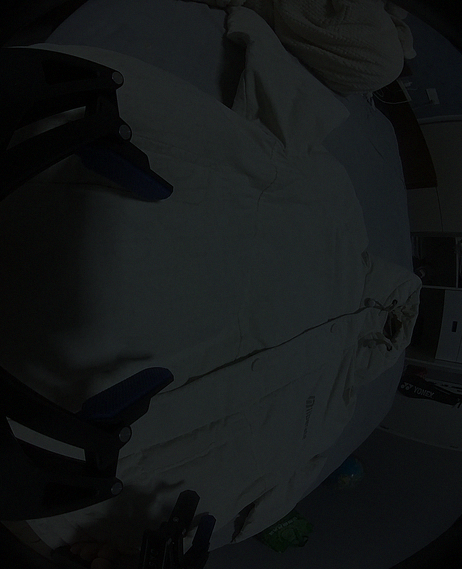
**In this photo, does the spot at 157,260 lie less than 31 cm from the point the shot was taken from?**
Yes

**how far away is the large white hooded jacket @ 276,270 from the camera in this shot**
About 22.4 cm

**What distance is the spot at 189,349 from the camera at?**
About 16.7 cm

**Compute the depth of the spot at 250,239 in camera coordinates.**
About 19.6 cm

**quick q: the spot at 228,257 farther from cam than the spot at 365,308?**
No

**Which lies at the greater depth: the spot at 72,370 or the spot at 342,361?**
The spot at 342,361

